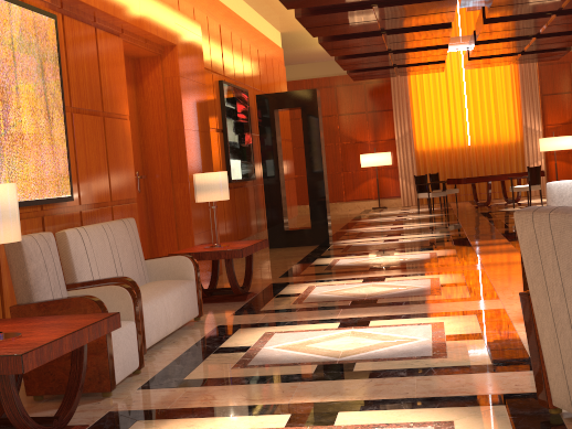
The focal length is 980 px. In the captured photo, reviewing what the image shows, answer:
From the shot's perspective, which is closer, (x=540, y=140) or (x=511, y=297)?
(x=511, y=297)

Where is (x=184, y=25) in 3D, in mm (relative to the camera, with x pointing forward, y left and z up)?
(11337, 1179, 2201)

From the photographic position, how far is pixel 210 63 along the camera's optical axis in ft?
43.6

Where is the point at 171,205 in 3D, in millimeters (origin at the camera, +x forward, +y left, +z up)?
(10979, 1289, 100)

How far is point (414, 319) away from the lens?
297 inches

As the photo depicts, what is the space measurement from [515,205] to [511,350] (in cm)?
1686

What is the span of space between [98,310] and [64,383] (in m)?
0.47

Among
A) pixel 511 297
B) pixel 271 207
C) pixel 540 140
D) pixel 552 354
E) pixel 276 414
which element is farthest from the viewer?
pixel 540 140

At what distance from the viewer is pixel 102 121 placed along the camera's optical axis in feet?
28.2

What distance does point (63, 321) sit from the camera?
5.06 metres

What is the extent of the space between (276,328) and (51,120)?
92.6 inches

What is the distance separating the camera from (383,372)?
225 inches

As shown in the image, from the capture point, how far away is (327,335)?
23.4 feet

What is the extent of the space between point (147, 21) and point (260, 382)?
5.13 m

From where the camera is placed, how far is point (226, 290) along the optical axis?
966 centimetres

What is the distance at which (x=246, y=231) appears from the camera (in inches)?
588

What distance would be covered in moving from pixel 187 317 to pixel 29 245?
91.4 inches

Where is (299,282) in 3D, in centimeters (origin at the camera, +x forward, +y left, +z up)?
(1064, -15, -74)

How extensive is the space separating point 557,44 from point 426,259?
947cm

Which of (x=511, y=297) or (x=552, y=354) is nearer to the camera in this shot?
(x=552, y=354)

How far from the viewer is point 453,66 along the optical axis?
2651 centimetres

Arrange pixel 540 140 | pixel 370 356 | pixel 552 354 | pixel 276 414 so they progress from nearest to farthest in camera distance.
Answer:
pixel 552 354, pixel 276 414, pixel 370 356, pixel 540 140

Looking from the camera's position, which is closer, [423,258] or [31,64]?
[31,64]
